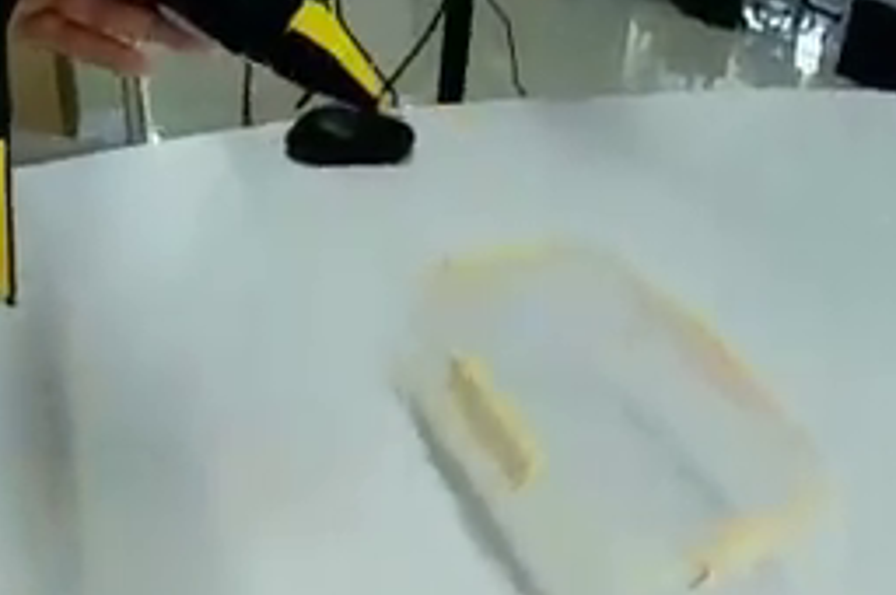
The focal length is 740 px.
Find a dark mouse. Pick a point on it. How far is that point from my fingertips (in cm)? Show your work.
Where the fingertips would meet: pixel (495, 584), depth ≈ 12.8 cm
Dark mouse: pixel (341, 134), depth ≈ 56.1 cm
Forward = object depth - fingertip depth = 56.1 - 12.8 = 43.3 cm
Right of the fingertips ≈ -8.3 cm
Down from the fingertips ≈ -17.0 cm
Total distance = √(forward² + right² + down²) = √(43.3² + (-8.3)² + (-17.0)²) = 47.3 cm
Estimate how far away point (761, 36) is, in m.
4.376
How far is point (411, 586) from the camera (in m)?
0.275
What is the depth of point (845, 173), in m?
0.660
